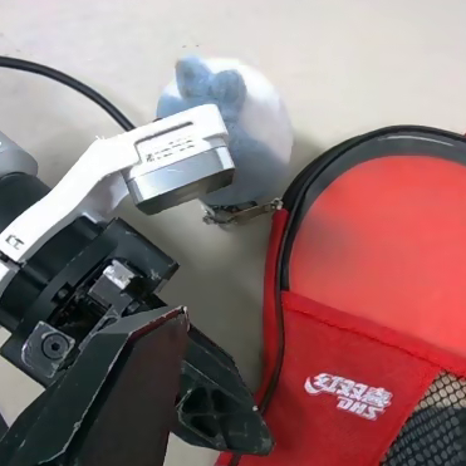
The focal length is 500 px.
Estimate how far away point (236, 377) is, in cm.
19.0
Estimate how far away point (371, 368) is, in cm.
23.8
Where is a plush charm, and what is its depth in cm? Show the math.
Location: (264, 153)
Edge pixels: (192, 57), (268, 199)
Size in pixels = √((268 - 192)² + (199 - 57)²) = 161 px
Actual size ≈ 8.5 cm
Depth = focal length × actual size / size in pixels = 500 × 8.5 / 161 = 26.4 cm
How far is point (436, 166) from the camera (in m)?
0.309
